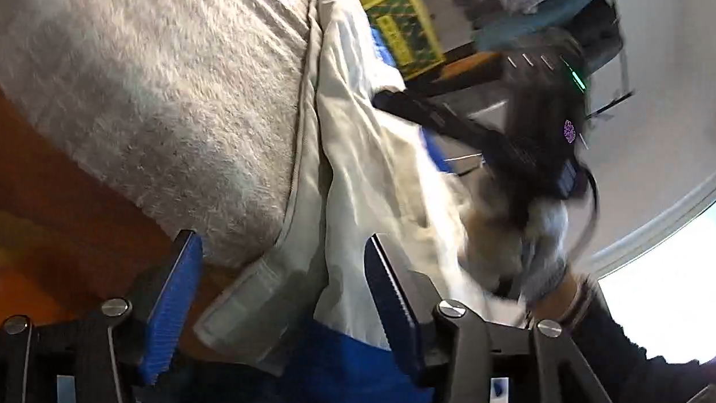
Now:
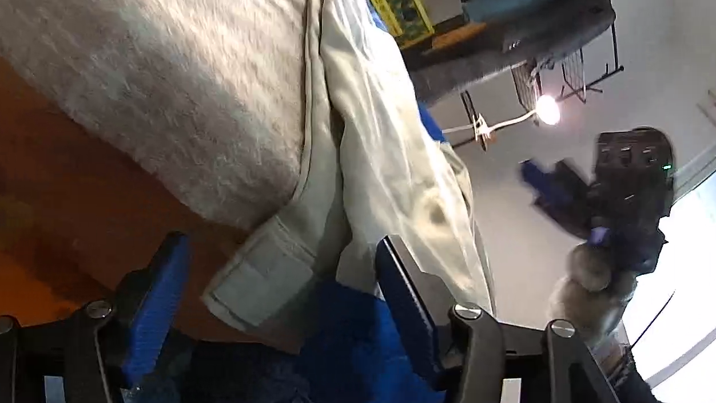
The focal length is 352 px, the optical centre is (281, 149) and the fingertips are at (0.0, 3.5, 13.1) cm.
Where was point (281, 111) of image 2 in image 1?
[269, 163]
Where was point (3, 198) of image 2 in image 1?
[17, 221]
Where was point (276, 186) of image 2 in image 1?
[260, 234]
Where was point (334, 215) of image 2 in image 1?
[315, 261]
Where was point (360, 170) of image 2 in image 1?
[345, 216]
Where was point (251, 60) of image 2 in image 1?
[244, 115]
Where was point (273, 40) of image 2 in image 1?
[268, 91]
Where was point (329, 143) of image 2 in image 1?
[315, 194]
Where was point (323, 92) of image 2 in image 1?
[313, 142]
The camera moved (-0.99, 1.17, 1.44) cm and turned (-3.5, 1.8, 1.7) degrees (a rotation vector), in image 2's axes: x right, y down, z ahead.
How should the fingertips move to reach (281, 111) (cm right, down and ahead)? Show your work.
Match in image 1: (269, 163)
Lens distortion: small
Without the rotation = (269, 163) rotated by (3.5, -1.8, -1.7) degrees = (258, 142)
Shift in y = 142 − 111 = 31 px
Pixels from centre = 142 − 149 = -7 px
Depth = (focal length × move down − pixels from centre × move ahead) / shift = (352 × 1.17 − (-7) × 1.44) / 31 = (411.84 − (-10.08)) / 31 = 421.92 / 31 = 13.6 cm
Right of the camera = (x − centre x) × depth / focal length = (281 − 281) × 13.6 / 352 = 0.0 cm
Down from the camera = (y − centre y) × depth / focal length = (111 − 149) × 13.6 / 352 = -1.5 cm
From the fingertips = (right, down, depth) − fingertips = (0.0, -1.5, 13.6) − (0.0, 3.5, 13.1) = (0.0, -5.0, 0.5) cm
Is that point where the fingertips would close? no
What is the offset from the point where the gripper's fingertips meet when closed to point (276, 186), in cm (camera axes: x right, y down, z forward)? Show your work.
Match in image 1: (260, 234)
Lens distortion: small
Without the rotation = (260, 234) rotated by (3.5, -1.8, -1.7) degrees = (251, 212)
Shift in y = 212 − 186 = 26 px
Pixels from centre = 212 − 149 = 63 px
Depth = (focal length × move down − pixels from centre × move ahead) / shift = (352 × 1.17 − 63 × 1.44) / 26 = (411.84 − 90.72) / 26 = 321.12 / 26 = 12.4 cm
Right of the camera = (x − centre x) × depth / focal length = (276 − 281) × 12.4 / 352 = -0.2 cm
Down from the camera = (y − centre y) × depth / focal length = (186 − 149) × 12.4 / 352 = 1.3 cm
From the fingertips = (right, down, depth) − fingertips = (-0.2, 1.3, 12.4) − (0.0, 3.5, 13.1) = (-0.2, -2.2, -0.7) cm
Is that point where the fingertips would close? no
